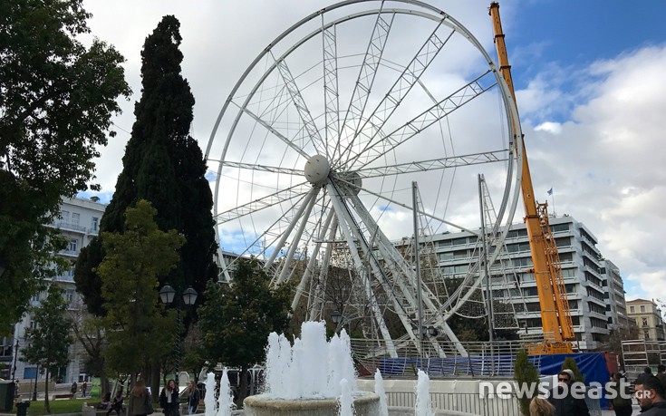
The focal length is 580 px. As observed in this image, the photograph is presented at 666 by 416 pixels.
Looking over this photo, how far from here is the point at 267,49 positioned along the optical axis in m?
31.6

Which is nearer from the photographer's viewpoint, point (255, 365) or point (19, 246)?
point (19, 246)

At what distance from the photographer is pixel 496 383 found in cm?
1512

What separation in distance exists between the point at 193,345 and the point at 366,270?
14.5 m

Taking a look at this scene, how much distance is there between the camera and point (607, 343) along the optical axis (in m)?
77.5

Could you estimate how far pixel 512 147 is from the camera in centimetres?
2555

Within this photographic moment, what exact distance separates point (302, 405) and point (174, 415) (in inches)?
326

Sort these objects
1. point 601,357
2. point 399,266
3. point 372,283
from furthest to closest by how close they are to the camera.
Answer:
point 372,283
point 399,266
point 601,357

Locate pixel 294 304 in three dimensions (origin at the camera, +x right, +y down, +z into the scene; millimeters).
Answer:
(-2001, 4932, 29875)

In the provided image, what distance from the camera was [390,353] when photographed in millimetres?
25609

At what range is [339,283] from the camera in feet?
120

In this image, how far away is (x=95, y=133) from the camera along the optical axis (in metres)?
15.2

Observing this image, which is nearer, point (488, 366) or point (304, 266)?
point (488, 366)

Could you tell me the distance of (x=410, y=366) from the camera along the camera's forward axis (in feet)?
74.3

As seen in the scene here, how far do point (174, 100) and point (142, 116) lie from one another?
167 cm

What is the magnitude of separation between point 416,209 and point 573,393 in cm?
1904

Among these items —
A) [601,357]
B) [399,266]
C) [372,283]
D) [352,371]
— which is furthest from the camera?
[372,283]

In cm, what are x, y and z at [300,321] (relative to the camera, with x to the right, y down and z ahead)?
(-233, 808, 4150)

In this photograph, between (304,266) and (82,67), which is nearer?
(82,67)

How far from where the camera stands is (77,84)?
579 inches

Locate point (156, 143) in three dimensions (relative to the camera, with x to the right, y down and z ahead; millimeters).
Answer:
(-7906, -2879, 26031)

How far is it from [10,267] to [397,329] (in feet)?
121

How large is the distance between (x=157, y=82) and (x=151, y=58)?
145cm
